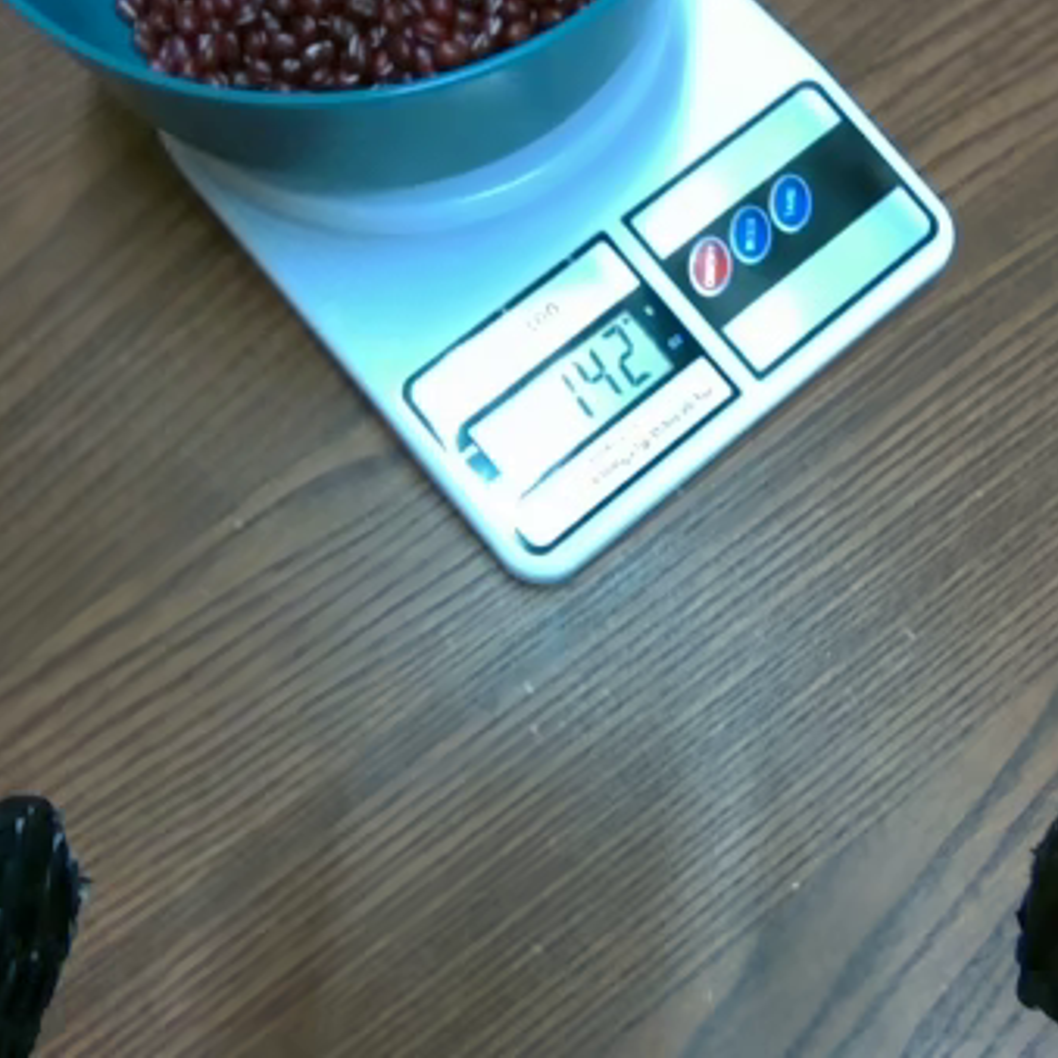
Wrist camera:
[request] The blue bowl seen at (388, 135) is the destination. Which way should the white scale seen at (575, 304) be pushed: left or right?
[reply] left
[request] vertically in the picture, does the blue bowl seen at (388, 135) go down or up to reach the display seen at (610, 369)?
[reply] down
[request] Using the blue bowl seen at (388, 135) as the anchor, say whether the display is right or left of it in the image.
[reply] right
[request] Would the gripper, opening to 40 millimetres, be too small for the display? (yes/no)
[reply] no
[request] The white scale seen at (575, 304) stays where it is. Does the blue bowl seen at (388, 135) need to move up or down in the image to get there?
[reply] down
